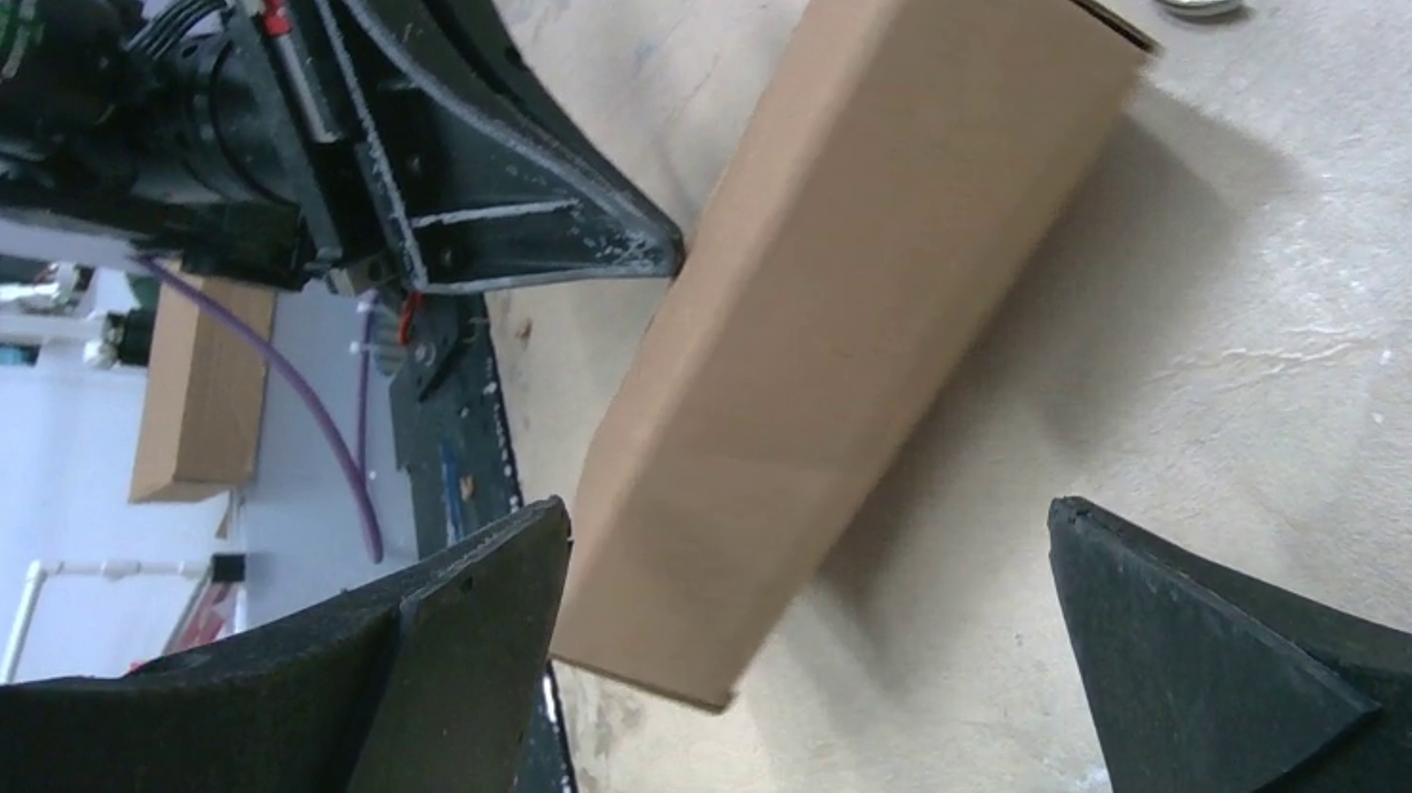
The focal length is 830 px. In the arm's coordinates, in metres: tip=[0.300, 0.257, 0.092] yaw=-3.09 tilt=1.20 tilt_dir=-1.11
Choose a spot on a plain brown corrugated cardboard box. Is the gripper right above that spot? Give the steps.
Plain brown corrugated cardboard box: at (958, 69)
Going straight down, the gripper lands at: (1043, 502)
Error right in the image ~ 0.023 m (as if seen from straight overhead; perspective puts the point's pixel left of the landing spot)
Error up in the image ~ 0.082 m
Image right, in the arm's axes = (cos(yaw), sin(yaw)) = (cos(-3.09), sin(-3.09)) = (-0.999, -0.052)
Image up, in the arm's axes = (-sin(yaw), cos(yaw)) = (0.052, -0.999)
Move = error right * image right + error up * image up = 0.023 * (-0.999, -0.052) + 0.082 * (0.052, -0.999) = (-0.019, -0.083) m
Target = tip + move = (0.300, 0.257) + (-0.019, -0.083) = (0.281, 0.174) m
Distance to move = sqrt((-0.019)**2 + (-0.083)**2) = 0.085 m
Lined up (within 0.02 m)? 0.085 >= 0.02, so no
